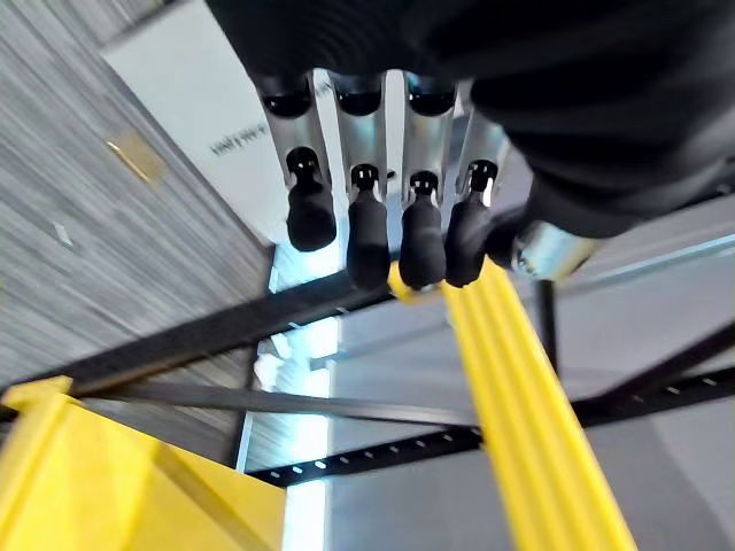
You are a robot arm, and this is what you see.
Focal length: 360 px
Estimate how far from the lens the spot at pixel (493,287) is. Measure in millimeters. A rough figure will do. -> 291 millimeters.
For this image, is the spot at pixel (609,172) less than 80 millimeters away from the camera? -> Yes.
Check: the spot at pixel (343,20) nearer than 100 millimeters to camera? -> Yes.
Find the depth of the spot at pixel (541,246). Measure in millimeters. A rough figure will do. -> 98 millimeters.
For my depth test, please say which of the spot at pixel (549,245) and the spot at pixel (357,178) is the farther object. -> The spot at pixel (357,178).
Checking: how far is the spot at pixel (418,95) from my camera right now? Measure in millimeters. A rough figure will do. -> 106 millimeters.
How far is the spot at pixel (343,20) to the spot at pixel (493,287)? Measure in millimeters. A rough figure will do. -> 250 millimeters.
